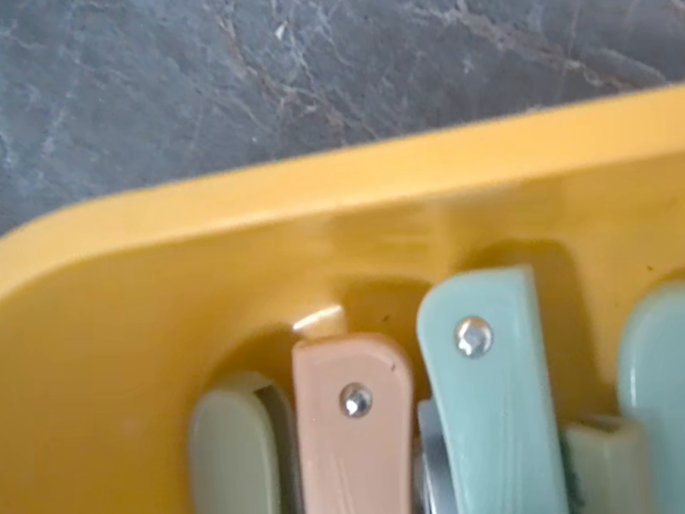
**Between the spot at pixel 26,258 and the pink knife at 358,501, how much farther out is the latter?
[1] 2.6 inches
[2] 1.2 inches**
[2]

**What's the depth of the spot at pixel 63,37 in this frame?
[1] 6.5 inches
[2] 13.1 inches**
[1]

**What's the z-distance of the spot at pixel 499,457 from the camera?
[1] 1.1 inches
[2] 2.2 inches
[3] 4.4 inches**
[3]

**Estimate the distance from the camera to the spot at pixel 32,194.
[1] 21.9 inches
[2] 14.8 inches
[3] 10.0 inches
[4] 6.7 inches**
[4]

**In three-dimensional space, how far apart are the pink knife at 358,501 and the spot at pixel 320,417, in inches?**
0.6 inches.

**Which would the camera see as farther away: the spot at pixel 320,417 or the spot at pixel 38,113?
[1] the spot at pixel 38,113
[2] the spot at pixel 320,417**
[1]

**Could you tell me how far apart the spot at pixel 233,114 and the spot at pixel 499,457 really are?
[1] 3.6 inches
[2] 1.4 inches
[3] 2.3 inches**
[1]

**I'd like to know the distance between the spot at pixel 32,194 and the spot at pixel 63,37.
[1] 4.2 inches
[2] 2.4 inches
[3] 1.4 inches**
[3]

